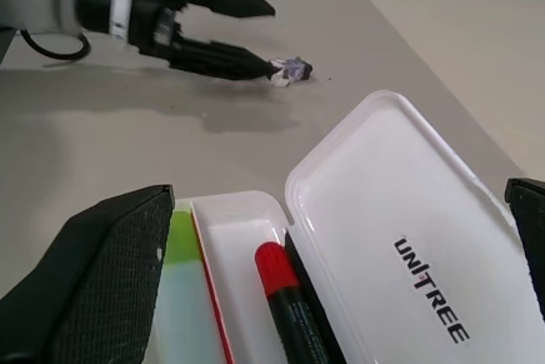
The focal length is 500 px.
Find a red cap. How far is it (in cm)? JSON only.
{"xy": [276, 272], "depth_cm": 24.1}
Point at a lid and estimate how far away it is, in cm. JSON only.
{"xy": [410, 248], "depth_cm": 22.4}
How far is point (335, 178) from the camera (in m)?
0.271
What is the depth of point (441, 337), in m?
0.199
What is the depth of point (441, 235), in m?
0.216
